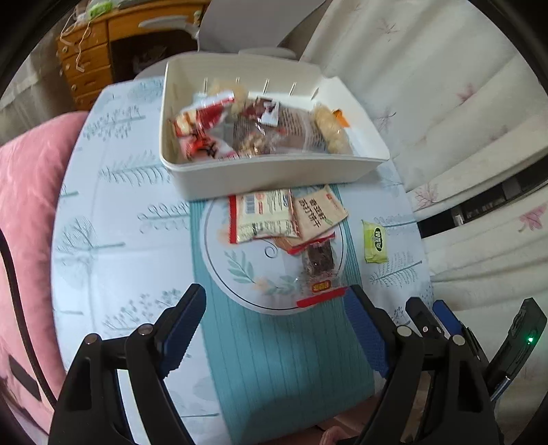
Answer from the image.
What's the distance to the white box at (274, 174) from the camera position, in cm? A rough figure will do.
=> Roughly 24 centimetres.
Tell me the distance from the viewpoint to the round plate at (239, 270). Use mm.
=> Somewhere near 247 millimetres.
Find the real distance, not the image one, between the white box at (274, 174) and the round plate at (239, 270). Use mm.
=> About 120 millimetres, straight-line.
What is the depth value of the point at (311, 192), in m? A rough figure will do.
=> Maybe 0.31 metres.
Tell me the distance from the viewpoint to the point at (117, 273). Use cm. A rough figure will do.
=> Roughly 20 centimetres.
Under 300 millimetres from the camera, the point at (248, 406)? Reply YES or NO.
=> YES
